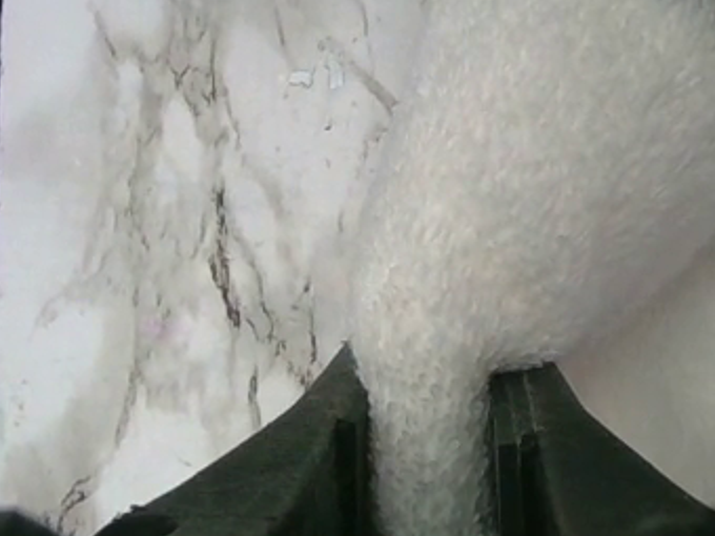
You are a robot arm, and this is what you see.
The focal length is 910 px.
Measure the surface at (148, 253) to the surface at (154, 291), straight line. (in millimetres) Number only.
9

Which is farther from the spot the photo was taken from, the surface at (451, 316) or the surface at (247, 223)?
surface at (247, 223)

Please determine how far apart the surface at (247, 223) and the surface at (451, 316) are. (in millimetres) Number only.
92

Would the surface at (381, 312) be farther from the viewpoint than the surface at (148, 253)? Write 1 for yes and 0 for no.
0

